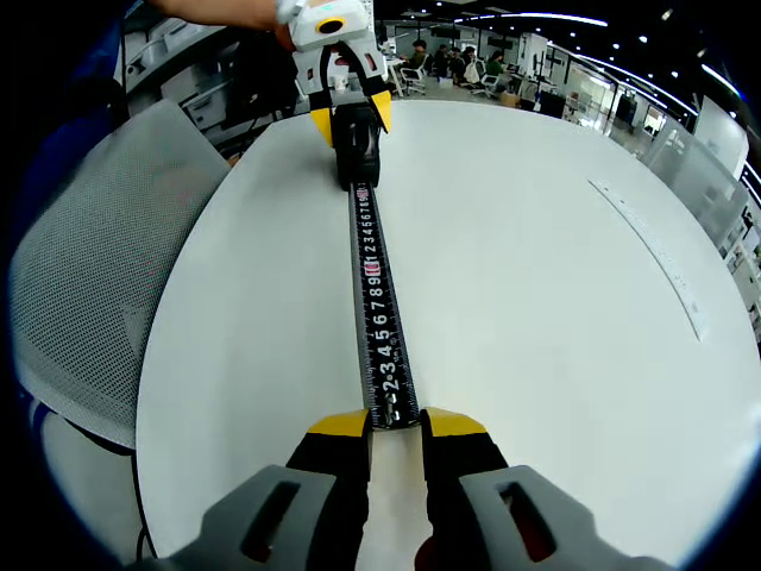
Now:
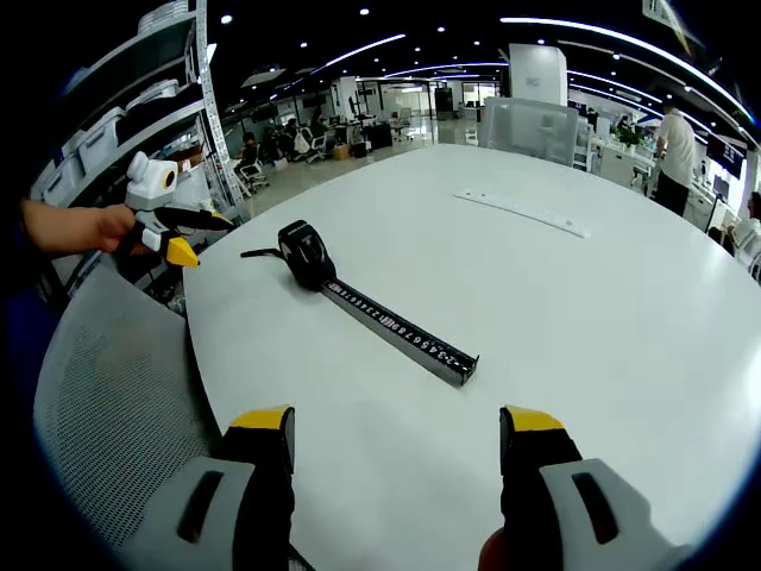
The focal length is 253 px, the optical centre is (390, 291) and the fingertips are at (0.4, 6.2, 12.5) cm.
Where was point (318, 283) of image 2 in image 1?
[349, 181]
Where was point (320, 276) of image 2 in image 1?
[355, 174]
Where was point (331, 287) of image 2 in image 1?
[358, 191]
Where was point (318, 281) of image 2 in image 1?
[350, 179]
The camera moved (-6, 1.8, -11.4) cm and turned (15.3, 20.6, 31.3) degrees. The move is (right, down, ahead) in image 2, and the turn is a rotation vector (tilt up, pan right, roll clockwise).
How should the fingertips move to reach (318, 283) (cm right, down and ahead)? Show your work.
Match in image 1: (349, 181)
Lens distortion: small
With the camera's turn undone = (349, 181) rotated by (-15.3, -20.6, -31.3) degrees = (215, 307)
Parallax in x = 215 - 318 = -103 px
Pixels from centre = 215 - 390 = -175 px
Depth = (focal length * move right - pixels from centre * move ahead) / parallax = (253 * (-6) - (-175) * (-11.4)) / (-103) = (-1518 - 1995) / (-103) = -3513 / (-103) = 34.1 cm
Right of the camera: about -10.1 cm
Down from the camera: about -1.1 cm
Offset = (right, down, depth) - fingertips = (-10.1, -1.1, 34.1) - (0.4, 6.2, 12.5) = (-10.5, -7.3, 21.6) cm
Would closing now pinch that exact spot? no
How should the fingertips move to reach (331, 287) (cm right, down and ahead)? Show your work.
Match in image 1: (358, 191)
Lens distortion: small
With the camera's turn undone = (358, 191) rotated by (-15.3, -20.6, -31.3) degrees = (230, 311)
Parallax in x = 230 - 331 = -101 px
Pixels from centre = 230 - 390 = -160 px
Depth = (focal length * move right - pixels from centre * move ahead) / parallax = (253 * (-6) - (-160) * (-11.4)) / (-101) = (-1518 - 1824) / (-101) = -3342 / (-101) = 33.1 cm
Right of the camera: about -7.9 cm
Down from the camera: about -0.6 cm
Offset = (right, down, depth) - fingertips = (-7.9, -0.6, 33.1) - (0.4, 6.2, 12.5) = (-8.3, -6.8, 20.6) cm
Would closing now pinch that exact spot? no
